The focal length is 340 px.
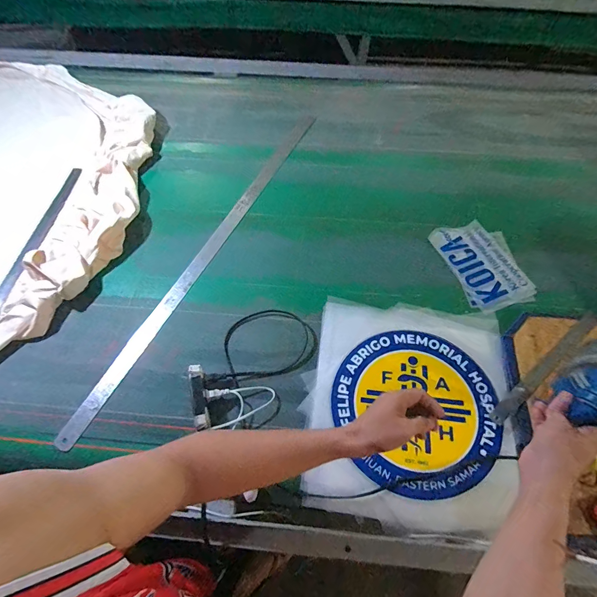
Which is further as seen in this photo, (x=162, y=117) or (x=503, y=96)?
(x=503, y=96)

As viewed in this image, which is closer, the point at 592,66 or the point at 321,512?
the point at 321,512

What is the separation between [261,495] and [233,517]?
0.05 m

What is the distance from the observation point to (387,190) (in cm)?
89.5

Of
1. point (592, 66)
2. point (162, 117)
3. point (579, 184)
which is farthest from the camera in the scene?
point (592, 66)

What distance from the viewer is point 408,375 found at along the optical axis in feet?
2.12

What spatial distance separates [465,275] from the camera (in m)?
0.77

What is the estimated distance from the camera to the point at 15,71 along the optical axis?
1217 mm

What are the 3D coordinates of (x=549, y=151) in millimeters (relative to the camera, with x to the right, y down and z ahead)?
(696, -406, 994)

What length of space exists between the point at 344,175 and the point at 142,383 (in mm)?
711

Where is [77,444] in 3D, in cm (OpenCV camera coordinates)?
(-39.6, 26.1, 58.8)

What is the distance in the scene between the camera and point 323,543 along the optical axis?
0.53 metres

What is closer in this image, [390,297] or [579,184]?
[390,297]

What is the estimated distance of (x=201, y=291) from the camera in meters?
0.74

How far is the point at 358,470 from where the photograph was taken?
1.848 ft

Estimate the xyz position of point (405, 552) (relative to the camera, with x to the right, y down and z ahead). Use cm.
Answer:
(16.5, 39.5, 51.1)

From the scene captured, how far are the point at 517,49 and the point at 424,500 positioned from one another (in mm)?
1938

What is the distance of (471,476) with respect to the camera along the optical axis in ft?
1.84

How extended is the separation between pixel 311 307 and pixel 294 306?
36mm

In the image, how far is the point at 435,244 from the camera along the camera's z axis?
81.3 cm

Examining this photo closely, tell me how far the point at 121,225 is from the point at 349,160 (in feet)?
2.01

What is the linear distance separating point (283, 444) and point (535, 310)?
60.1 cm

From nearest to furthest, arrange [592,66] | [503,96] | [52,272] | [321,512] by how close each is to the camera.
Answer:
[321,512], [52,272], [503,96], [592,66]
